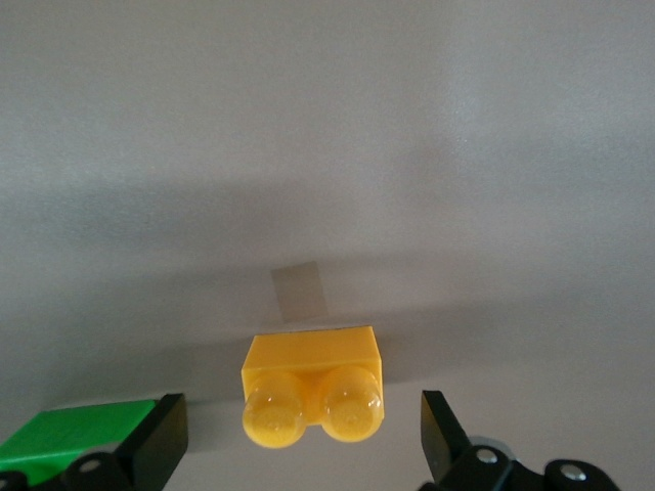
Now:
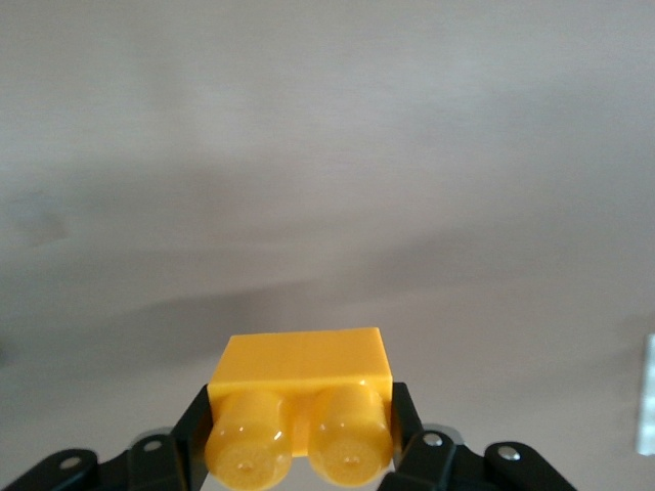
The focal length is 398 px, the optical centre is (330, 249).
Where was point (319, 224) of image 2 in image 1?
[602, 327]
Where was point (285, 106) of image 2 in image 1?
[591, 191]
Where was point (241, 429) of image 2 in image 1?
moved
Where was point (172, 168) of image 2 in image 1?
[452, 249]
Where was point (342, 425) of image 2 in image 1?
moved
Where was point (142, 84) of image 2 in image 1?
[442, 155]
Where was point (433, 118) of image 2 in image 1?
out of view
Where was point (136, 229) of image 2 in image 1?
[397, 313]
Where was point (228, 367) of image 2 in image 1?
moved
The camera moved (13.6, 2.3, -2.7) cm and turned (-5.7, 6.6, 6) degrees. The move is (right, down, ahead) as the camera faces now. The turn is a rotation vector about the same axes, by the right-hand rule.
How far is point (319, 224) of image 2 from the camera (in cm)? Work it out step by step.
In image 1: (602, 327)
Lens distortion: small
With the camera's turn undone = (602, 327) rotated by (5.7, -6.6, -6) degrees = (541, 259)
Shift in x = 541 - 319 = 222 px
Pixels from centre = 541 - 330 = 211 px
Depth = (focal length * move right - pixels from centre * move ahead) / shift = (398 * 13.6 - 211 * (-2.7)) / 222 = (5412.8 - (-569.7)) / 222 = 5982.5 / 222 = 26.9 cm
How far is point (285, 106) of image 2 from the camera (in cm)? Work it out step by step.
In image 1: (591, 191)
Lens distortion: small
With the camera's turn undone = (591, 191) rotated by (5.7, -6.6, -6) degrees = (526, 131)
Shift in x = 526 - 285 = 241 px
Pixels from centre = 526 - 330 = 196 px
Depth = (focal length * move right - pixels from centre * move ahead) / shift = (398 * 13.6 - 196 * (-2.7)) / 241 = (5412.8 - (-529.2)) / 241 = 5942 / 241 = 24.7 cm
